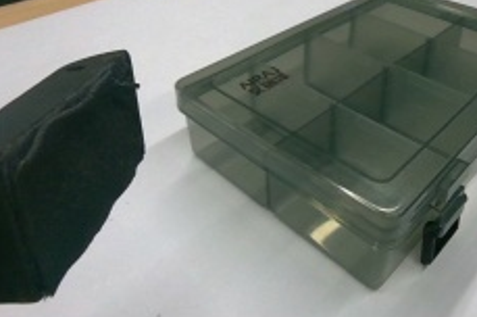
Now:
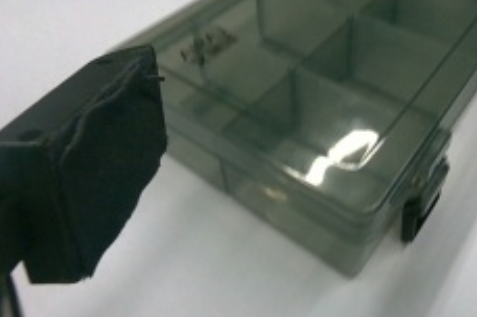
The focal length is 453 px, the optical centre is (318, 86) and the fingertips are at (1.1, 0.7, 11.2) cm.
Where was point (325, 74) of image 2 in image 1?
[362, 110]
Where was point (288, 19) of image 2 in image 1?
[332, 65]
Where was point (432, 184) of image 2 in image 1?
[450, 207]
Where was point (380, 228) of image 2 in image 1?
[402, 237]
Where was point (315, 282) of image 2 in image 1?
[341, 291]
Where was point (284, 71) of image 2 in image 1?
[327, 105]
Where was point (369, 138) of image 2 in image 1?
[396, 162]
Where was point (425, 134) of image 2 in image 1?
[445, 162]
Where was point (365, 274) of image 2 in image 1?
[386, 289]
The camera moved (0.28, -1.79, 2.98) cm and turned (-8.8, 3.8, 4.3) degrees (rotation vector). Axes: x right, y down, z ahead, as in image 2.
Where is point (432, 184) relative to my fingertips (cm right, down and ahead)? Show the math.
In image 1: (450, 207)
Lens distortion: small
With the camera's turn undone = (450, 207) rotated by (8.8, -3.8, -4.3) degrees = (421, 125)
Shift in y = 125 - 184 = -59 px
Pixels from centre = 125 - 86 = 39 px
Depth = (focal length * move down - pixels from centre * move ahead) / shift = (453 * (-1.79) - 39 * 2.98) / (-59) = (-810.87 - 116.22) / (-59) = -927.09 / (-59) = 15.7 cm
Right of the camera = (x - centre x) * depth / focal length = (432 - 318) * 15.7 / 453 = 4.0 cm
Down from the camera = (y - centre y) * depth / focal length = (184 - 86) * 15.7 / 453 = 3.4 cm
Offset = (right, down, depth) - fingertips = (4.0, 3.4, 15.7) - (1.1, 0.7, 11.2) = (2.9, 2.7, 4.5) cm
Between the fingers? no
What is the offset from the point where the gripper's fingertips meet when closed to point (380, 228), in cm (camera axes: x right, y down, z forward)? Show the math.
In image 1: (402, 237)
Lens distortion: small
With the camera's turn undone = (402, 237) rotated by (8.8, -3.8, -4.3) degrees = (377, 157)
Shift in y = 157 - 228 = -71 px
Pixels from centre = 157 - 86 = 71 px
Depth = (focal length * move down - pixels from centre * move ahead) / shift = (453 * (-1.79) - 71 * 2.98) / (-71) = (-810.87 - 211.58) / (-71) = -1022.45 / (-71) = 14.4 cm
Right of the camera = (x - centre x) * depth / focal length = (380 - 318) * 14.4 / 453 = 2.0 cm
Down from the camera = (y - centre y) * depth / focal length = (228 - 86) * 14.4 / 453 = 4.5 cm
Offset = (right, down, depth) - fingertips = (2.0, 4.5, 14.4) - (1.1, 0.7, 11.2) = (0.9, 3.8, 3.2) cm
Between the fingers? no
